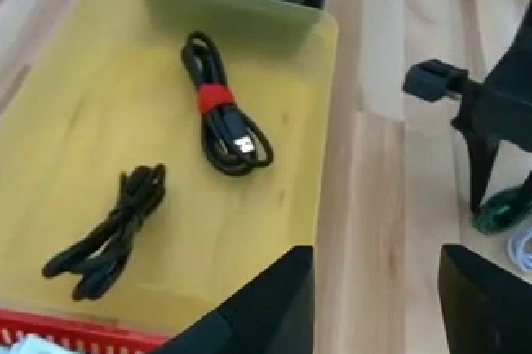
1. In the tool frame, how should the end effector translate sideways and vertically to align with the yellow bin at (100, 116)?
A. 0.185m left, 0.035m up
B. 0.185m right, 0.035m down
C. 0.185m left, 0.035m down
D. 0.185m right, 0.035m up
C
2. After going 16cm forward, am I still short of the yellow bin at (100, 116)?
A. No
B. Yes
B
